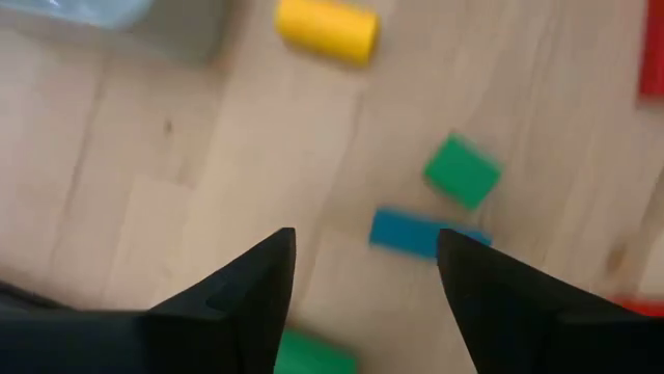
The blue block near (405, 232) is positioned to the gripper's right.
Looking down the gripper's axis, the fingertips are behind the blue block near (405, 232) by 0.090 meters.
For a straight-on approach to the yellow cylinder near (333, 27), shift the end effector 0.011 meters to the left and 0.078 meters up.
To grasp the green cylinder near (307, 356), the jaws have to slide left.
